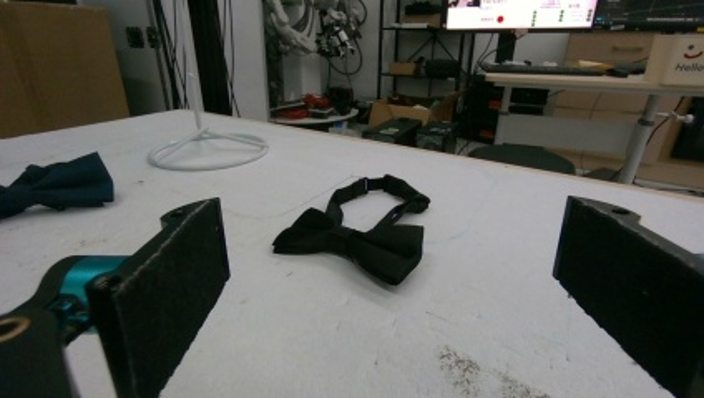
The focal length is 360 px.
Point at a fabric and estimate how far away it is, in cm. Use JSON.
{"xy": [72, 184], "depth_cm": 29.5}
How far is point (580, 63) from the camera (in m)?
1.420
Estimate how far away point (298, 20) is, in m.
2.711
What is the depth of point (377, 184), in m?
0.326
